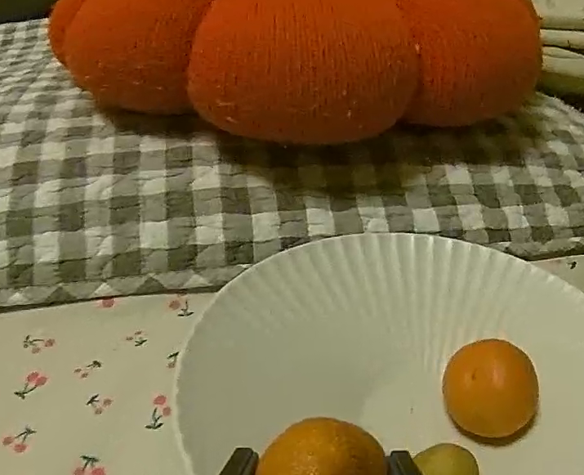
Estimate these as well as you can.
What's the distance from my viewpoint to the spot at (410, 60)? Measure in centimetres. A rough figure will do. Roughly 34 cm
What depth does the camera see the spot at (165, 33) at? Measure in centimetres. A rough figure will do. Roughly 33 cm
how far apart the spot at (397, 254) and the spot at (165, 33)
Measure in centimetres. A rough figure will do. Roughly 18 cm
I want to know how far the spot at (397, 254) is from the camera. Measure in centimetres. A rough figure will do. Roughly 31 cm
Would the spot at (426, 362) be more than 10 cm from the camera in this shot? Yes
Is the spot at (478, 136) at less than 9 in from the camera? No
